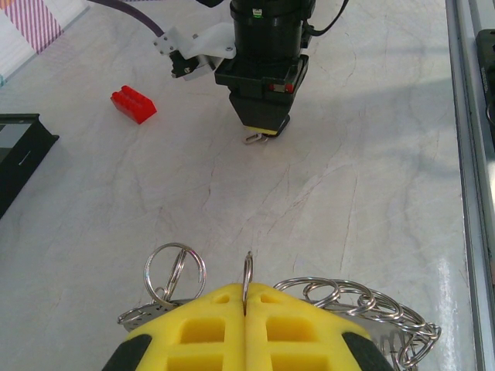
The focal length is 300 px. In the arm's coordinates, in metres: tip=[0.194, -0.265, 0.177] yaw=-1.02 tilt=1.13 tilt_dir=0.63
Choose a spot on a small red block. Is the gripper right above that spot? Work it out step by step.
Small red block: at (133, 104)
Going straight down, the gripper lands: below the image
Gap right in the image ≈ -0.168 m
Gap up in the image ≈ 0.305 m
Image right, in the arm's axes = (cos(yaw), sin(yaw)) = (cos(-1.02), sin(-1.02)) = (0.523, -0.852)
Image up, in the arm's axes = (-sin(yaw), cos(yaw)) = (0.852, 0.523)
Move = gap right × image right + gap up × image up = -0.168 × (0.523, -0.852) + 0.305 × (0.852, 0.523) = (0.172, 0.303) m
New position = tip + move = (0.194, -0.265) + (0.172, 0.303) = (0.366, 0.038) m
Length of the move = √(0.172² + 0.303²) = 0.348 m
Lined up (within 0.02 m)? 0.348 ≥ 0.02, so no
